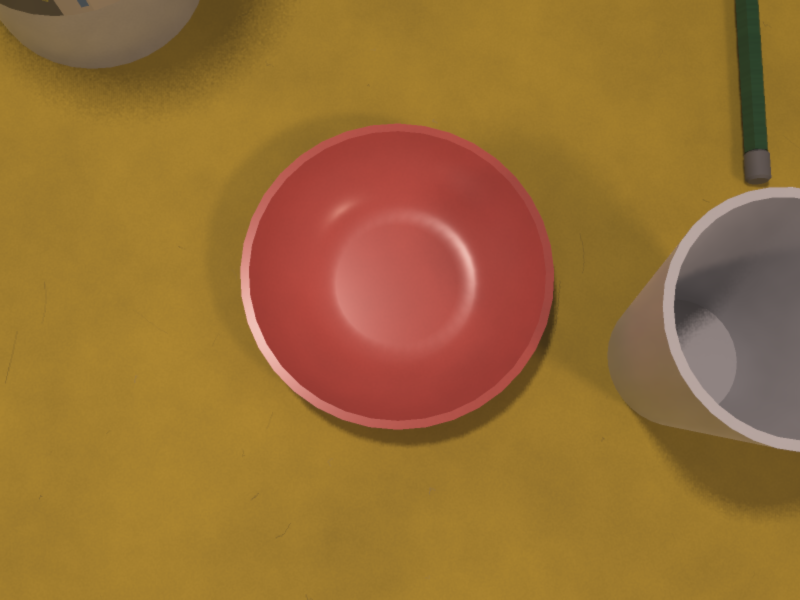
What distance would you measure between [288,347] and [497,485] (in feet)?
0.303

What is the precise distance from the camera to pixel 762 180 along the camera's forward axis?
1.073ft

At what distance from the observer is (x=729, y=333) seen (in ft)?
1.038

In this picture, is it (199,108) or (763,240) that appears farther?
(199,108)

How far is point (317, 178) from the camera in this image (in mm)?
310

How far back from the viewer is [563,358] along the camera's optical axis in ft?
1.039

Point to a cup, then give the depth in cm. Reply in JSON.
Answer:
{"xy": [721, 326], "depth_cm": 31.7}

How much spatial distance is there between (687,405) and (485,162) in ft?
0.387

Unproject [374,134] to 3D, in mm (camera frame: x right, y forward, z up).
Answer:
(-9, 306, 61)

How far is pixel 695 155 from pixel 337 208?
0.146 meters

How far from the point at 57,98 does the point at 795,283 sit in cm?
28.3

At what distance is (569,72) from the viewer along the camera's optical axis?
0.340 meters

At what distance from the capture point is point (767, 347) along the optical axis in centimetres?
29.5

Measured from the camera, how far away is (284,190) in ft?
0.994

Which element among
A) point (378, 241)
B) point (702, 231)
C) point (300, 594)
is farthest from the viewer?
point (378, 241)

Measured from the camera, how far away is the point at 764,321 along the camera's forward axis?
0.294 m

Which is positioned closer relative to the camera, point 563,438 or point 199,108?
point 563,438

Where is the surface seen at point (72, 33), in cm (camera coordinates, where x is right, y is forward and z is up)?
(-12.1, 30.7, 9.9)
